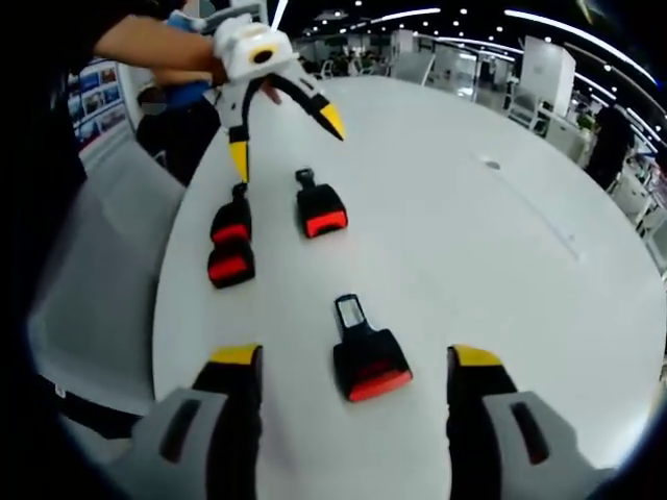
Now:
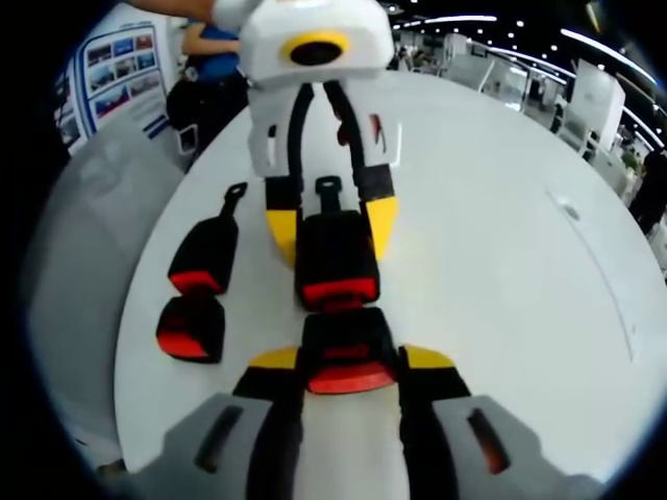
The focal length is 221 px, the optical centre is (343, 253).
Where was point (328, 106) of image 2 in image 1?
[291, 120]
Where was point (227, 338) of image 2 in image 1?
[258, 264]
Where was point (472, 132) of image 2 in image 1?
[409, 122]
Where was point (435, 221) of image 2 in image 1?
[376, 182]
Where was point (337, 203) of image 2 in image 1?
[312, 183]
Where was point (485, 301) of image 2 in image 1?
[414, 218]
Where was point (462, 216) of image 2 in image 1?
[395, 177]
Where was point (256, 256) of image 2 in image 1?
[267, 219]
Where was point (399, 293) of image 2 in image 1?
[358, 220]
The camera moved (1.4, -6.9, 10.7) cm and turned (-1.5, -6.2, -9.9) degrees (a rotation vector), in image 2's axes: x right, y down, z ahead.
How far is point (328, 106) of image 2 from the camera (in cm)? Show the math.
In image 1: (291, 120)
Lens distortion: too large to triangulate
Depth ≈ 45.9 cm
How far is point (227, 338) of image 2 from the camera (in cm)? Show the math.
In image 1: (258, 264)
Lens distortion: too large to triangulate
Depth ≈ 13.5 cm
